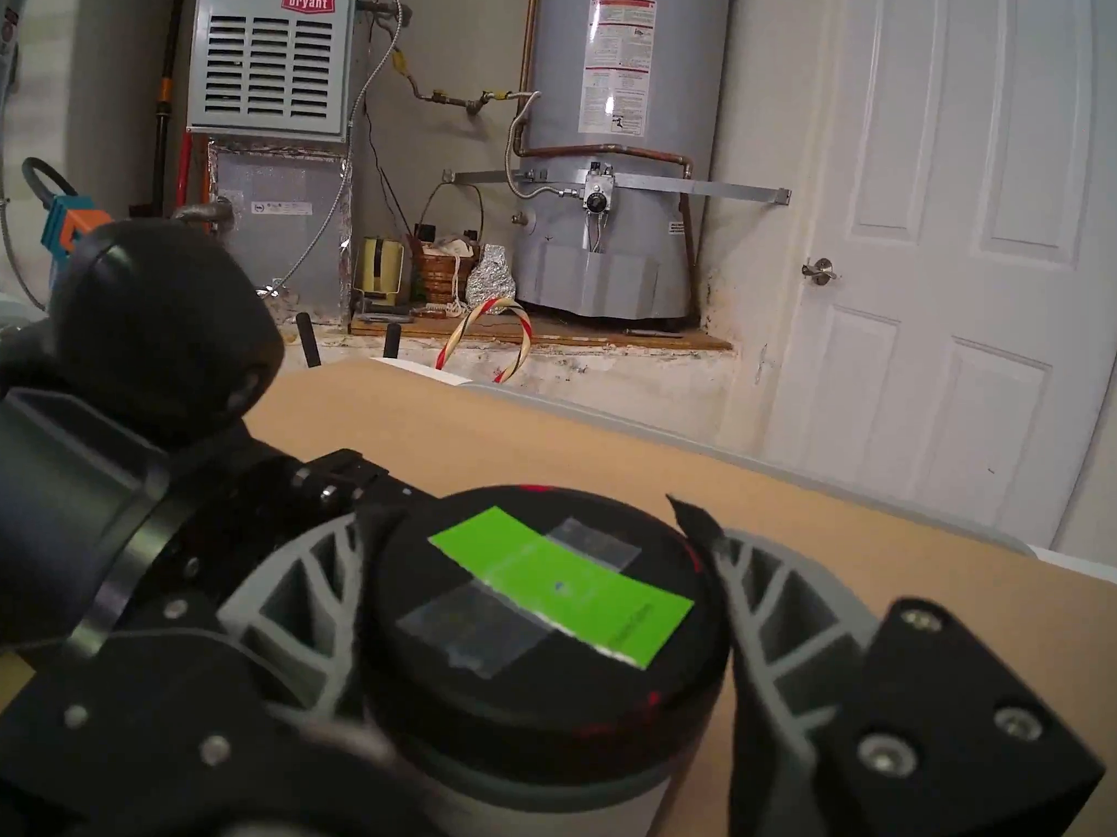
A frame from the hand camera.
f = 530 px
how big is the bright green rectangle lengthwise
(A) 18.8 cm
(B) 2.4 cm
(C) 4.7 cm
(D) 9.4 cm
(C) 4.7 cm
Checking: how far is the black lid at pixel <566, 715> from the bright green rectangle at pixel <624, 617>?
2.1 cm
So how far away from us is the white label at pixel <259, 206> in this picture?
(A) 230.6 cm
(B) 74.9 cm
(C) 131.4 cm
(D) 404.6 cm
(C) 131.4 cm
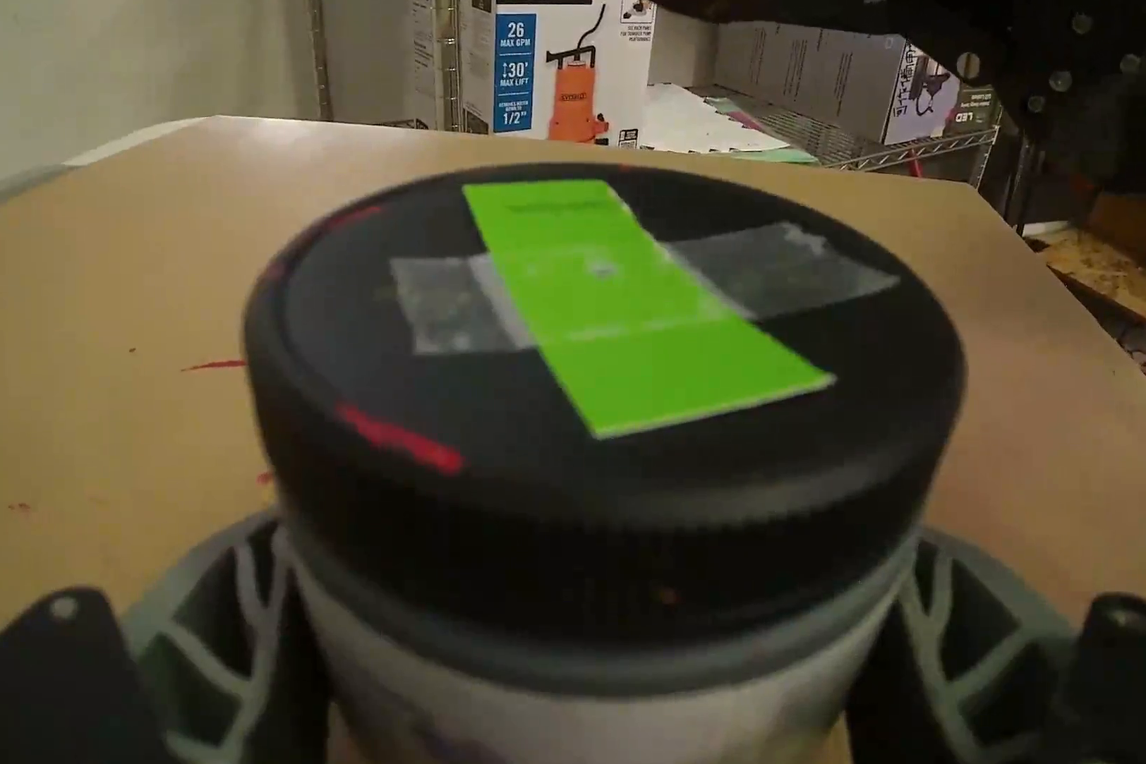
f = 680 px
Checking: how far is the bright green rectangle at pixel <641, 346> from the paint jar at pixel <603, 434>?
1.2 cm
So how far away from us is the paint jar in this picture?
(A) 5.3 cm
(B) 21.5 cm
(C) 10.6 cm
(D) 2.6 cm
(A) 5.3 cm
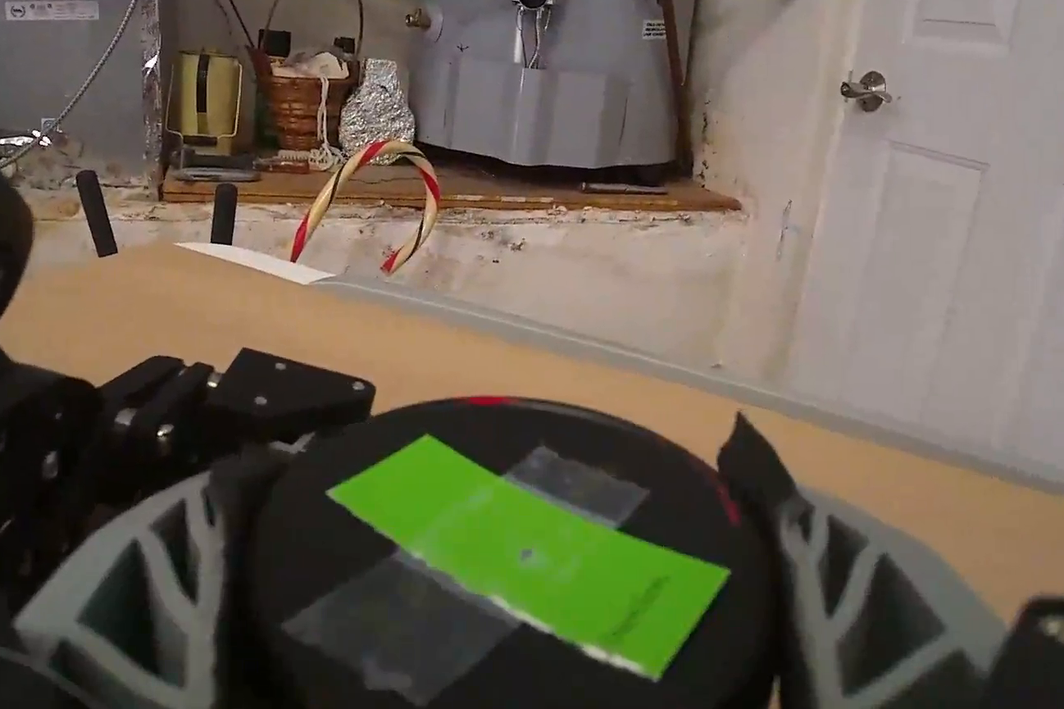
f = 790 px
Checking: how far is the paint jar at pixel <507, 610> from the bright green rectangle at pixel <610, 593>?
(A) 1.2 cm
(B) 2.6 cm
(A) 1.2 cm
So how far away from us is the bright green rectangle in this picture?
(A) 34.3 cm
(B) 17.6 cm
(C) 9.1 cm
(C) 9.1 cm
